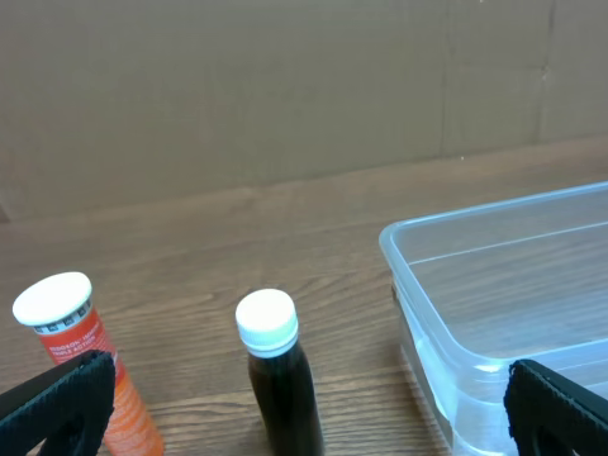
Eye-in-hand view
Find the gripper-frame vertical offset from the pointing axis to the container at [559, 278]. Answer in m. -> The up/down move of the end effector in its own frame that lines it up with the container at [559, 278] is 0.103 meters down.
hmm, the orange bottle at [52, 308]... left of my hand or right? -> Left!
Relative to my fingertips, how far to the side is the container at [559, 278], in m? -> Probably 0.196 meters to the right.
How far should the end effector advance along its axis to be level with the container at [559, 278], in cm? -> It's 20.1 centimeters.
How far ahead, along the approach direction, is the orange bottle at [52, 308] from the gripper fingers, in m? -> The orange bottle at [52, 308]: 0.078 meters.
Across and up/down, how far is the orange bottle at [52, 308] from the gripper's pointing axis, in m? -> Go 0.115 meters to the left and 0.040 meters down.
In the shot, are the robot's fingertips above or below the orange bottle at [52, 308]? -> In the shot, the robot's fingertips are below the orange bottle at [52, 308].
